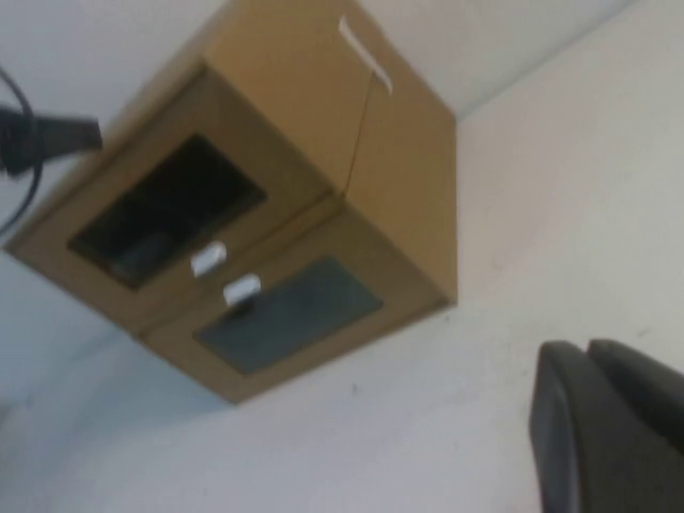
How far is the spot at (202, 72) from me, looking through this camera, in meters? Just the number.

0.426

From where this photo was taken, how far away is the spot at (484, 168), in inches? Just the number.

25.6

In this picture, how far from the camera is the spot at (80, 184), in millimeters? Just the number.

505

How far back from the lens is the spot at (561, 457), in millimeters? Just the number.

97

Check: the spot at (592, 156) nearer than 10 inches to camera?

no

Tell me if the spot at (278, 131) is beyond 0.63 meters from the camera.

no

